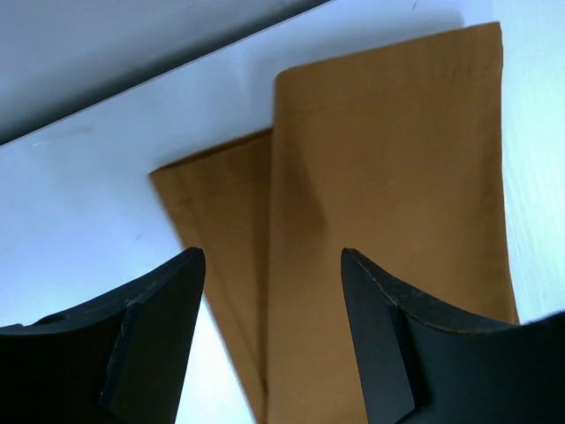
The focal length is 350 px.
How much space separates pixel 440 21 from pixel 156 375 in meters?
0.194

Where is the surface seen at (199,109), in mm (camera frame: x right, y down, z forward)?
(-45, -56, 178)

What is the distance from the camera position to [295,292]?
203mm

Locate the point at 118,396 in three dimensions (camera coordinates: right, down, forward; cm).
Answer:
(-3.6, 3.9, 7.5)

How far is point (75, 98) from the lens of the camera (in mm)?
179

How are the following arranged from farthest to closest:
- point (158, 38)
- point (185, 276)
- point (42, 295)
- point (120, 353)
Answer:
point (42, 295) → point (158, 38) → point (185, 276) → point (120, 353)

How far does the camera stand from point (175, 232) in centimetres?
19.5

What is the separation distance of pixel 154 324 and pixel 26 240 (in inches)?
6.09

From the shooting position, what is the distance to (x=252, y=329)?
0.213m

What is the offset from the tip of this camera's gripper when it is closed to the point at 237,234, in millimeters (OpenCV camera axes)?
(-21, -6, 45)

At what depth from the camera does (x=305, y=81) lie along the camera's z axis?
170 millimetres

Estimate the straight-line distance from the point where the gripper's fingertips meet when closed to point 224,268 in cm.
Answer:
6.1

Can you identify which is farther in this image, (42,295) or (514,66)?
(42,295)

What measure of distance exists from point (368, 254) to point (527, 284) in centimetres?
10.2

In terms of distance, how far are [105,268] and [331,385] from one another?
6.22 inches

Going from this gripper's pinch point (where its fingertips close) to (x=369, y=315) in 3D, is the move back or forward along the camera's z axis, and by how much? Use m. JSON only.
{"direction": "back", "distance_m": 0.046}

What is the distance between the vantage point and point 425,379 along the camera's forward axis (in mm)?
63

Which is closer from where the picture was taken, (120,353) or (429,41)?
(120,353)

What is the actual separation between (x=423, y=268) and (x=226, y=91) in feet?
0.490

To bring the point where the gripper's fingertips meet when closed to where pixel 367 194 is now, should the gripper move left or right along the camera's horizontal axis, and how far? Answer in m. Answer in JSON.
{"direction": "right", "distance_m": 0.052}

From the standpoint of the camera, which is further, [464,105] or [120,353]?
[464,105]

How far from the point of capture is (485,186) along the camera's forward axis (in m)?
0.194

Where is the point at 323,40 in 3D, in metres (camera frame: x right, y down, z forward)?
(0.019, -0.087, 0.169)

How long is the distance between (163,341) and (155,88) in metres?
0.129

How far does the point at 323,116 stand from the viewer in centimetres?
17.5

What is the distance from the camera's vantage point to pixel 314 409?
22.3cm

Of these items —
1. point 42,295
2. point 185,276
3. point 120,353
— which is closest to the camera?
point 120,353
